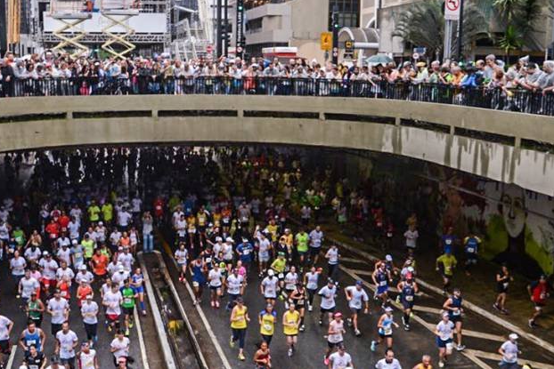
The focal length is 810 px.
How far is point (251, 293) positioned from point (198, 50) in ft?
182

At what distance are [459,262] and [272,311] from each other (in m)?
11.5

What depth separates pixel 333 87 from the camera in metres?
29.2

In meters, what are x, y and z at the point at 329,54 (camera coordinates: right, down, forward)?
(4.30, -10.58, 66.20)

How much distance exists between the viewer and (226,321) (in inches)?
862

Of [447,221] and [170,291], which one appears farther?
[447,221]

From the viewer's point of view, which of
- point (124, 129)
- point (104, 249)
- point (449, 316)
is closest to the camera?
point (449, 316)

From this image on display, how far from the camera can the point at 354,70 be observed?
1160 inches

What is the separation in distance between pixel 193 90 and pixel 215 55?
3979 centimetres

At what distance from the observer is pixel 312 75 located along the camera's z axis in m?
29.5

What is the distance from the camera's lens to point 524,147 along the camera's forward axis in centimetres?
2075

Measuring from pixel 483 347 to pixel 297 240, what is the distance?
28.4ft

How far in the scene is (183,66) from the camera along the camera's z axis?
3046cm

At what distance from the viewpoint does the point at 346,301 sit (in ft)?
78.8

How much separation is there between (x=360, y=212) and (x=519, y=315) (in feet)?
36.4

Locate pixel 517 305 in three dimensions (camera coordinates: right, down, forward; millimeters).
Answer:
(6853, 3461, 23355)

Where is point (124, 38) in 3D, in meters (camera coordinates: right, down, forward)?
(-14.80, -14.15, 78.31)

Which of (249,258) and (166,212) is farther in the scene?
(166,212)

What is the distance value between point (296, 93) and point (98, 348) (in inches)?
520

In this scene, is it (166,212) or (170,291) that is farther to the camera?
(166,212)

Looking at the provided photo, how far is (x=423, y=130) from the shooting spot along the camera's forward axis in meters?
25.5

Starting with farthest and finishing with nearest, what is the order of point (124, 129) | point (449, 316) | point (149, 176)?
1. point (149, 176)
2. point (124, 129)
3. point (449, 316)

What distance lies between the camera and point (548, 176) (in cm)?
1938
